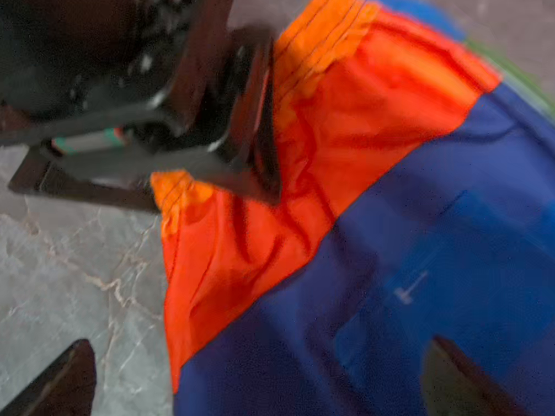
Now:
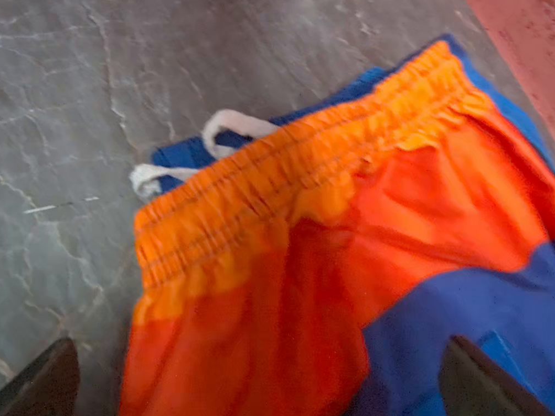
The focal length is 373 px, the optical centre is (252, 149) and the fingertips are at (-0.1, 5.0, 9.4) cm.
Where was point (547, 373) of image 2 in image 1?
[536, 213]
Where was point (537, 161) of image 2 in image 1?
[428, 35]
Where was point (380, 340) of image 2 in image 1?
[362, 222]
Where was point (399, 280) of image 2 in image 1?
[368, 173]
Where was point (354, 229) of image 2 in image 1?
[312, 144]
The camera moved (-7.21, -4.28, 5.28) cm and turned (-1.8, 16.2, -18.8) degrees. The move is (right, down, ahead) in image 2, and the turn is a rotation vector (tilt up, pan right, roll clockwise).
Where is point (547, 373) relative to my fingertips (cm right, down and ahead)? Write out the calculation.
In image 1: (536, 213)
Lens distortion: small
Without the rotation = (536, 213) rotated by (1.8, -16.2, 18.8) degrees = (369, 253)
Shift in x = 369 - 547 = -178 px
Pixels from centre = 369 - 252 = 117 px
Depth = (focal length * move right - pixels from centre * move ahead) / shift = (373 * (-7.21) - 117 * 5.28) / (-178) = (-2689.33 - 617.76) / (-178) = -3307.09 / (-178) = 18.6 cm
Right of the camera: about 14.8 cm
Down from the camera: about 10.5 cm
Offset = (right, down, depth) - fingertips = (14.8, 10.5, 18.6) - (-0.1, 5.0, 9.4) = (14.9, 5.5, 9.2) cm
Is that point where the fingertips would close? no
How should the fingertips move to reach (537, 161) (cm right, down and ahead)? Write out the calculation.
In image 1: (428, 35)
Lens distortion: small
Without the rotation = (428, 35) rotated by (1.8, -16.2, 18.8) degrees = (340, 75)
Shift in x = 340 - 537 = -197 px
Pixels from centre = 340 - 252 = 88 px
Depth = (focal length * move right - pixels from centre * move ahead) / shift = (373 * (-7.21) - 88 * 5.28) / (-197) = (-2689.33 - 464.64) / (-197) = -3153.97 / (-197) = 16.0 cm
Right of the camera = (x - centre x) * depth / focal length = (537 - 252) * 16.0 / 373 = 12.2 cm
Down from the camera = (y - centre y) * depth / focal length = (161 - 149) * 16.0 / 373 = 0.5 cm
Offset = (right, down, depth) - fingertips = (12.2, 0.5, 16.0) - (-0.1, 5.0, 9.4) = (12.3, -4.5, 6.6) cm
Is that point where the fingertips would close? no
